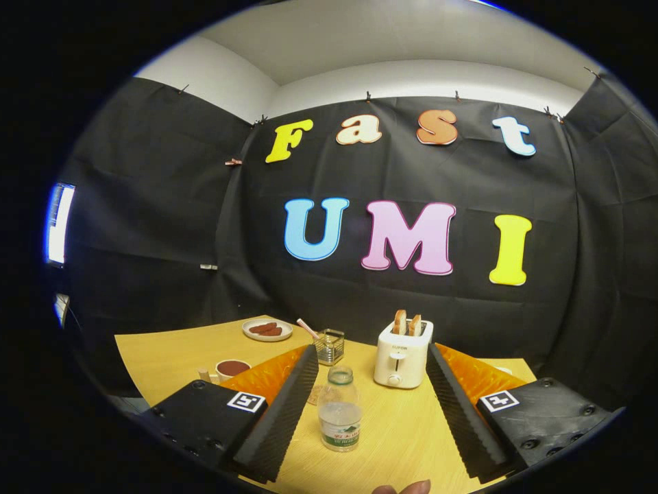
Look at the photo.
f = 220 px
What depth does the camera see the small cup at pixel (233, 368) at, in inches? Maybe 14.3 inches.
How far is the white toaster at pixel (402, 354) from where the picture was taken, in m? I'd estimate 0.420 meters.
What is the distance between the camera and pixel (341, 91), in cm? It's roughly 115.0 centimeters from the lens.
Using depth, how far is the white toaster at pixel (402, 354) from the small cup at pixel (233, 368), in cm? Roughly 36.6 centimeters.
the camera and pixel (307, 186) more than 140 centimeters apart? no
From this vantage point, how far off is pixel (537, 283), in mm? Approximately 529 millimeters.
